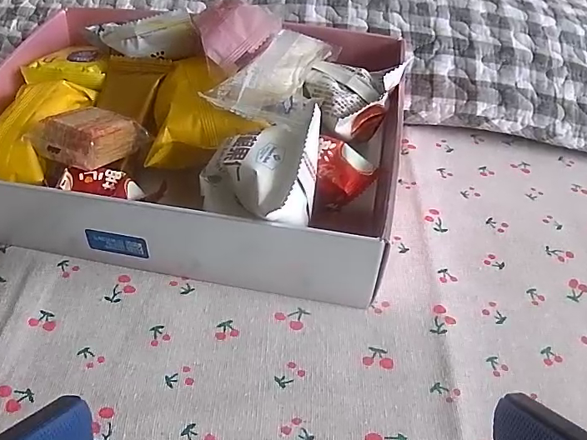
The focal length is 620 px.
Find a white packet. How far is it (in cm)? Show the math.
Position in the image: (263, 172)
Opposite edges: (212, 157), (316, 166)
Size in pixels = √((316 − 212)² + (166 − 157)²) = 104 px
Real size ≈ 4.9 cm
Depth = focal length × real size / size in pixels = 620 × 4.9 / 104 = 29.2 cm
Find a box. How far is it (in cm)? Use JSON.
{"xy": [332, 262], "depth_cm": 27.6}
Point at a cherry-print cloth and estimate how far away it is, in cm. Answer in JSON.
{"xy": [263, 427], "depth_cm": 23.8}
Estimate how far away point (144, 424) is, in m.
0.235
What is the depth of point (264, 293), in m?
0.297
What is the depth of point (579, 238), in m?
0.345
